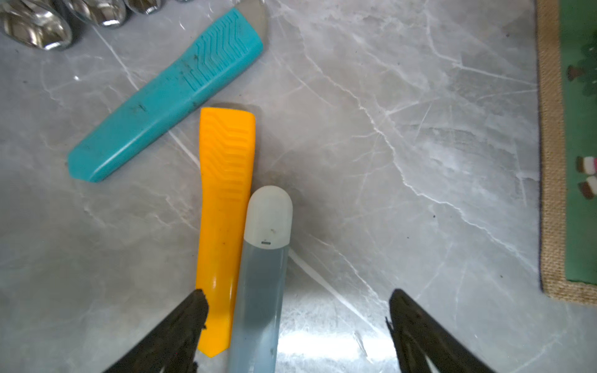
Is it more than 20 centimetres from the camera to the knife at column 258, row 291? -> No.
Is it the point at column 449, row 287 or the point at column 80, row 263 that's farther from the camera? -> point at column 449, row 287
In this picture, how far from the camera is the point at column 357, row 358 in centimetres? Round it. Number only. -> 14
